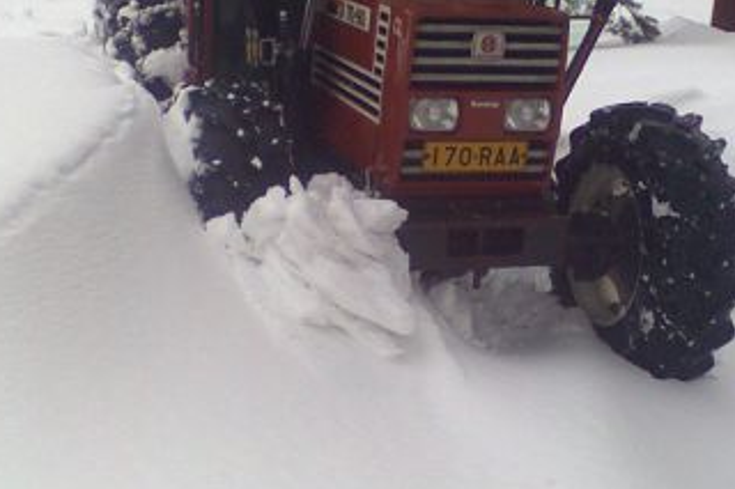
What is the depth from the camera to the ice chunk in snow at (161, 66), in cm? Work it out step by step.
Edges: (140, 65), (188, 65)
Real span across the view ≈ 26.5 cm
Span in pixels = 188 - 140 = 48 px
Focal length ≈ 1160 px
Distance from the camera = focal length × real span / span in pixels = 1160 × 26.5 / 48 = 640.4 cm
